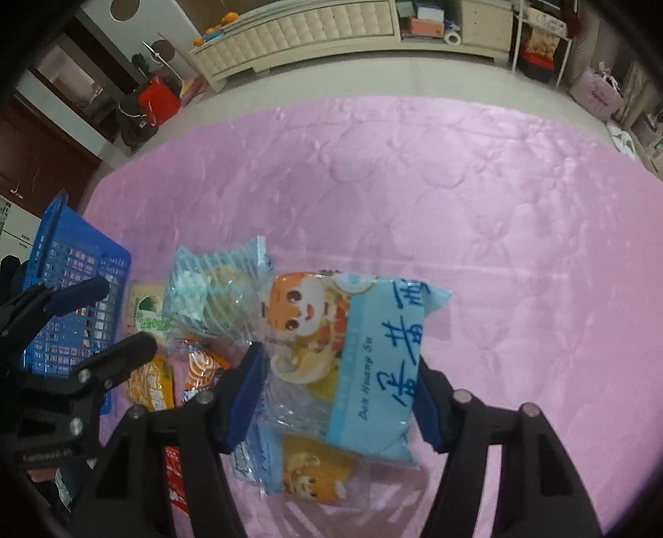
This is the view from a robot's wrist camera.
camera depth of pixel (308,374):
0.096m.
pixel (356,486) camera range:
0.124m.
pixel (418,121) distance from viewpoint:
0.184m.
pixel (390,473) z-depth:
0.122m.
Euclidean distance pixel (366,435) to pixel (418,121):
0.235m.
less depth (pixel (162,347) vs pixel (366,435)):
Pixel (366,435).
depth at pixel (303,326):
0.101m.
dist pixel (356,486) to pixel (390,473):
0.024m.
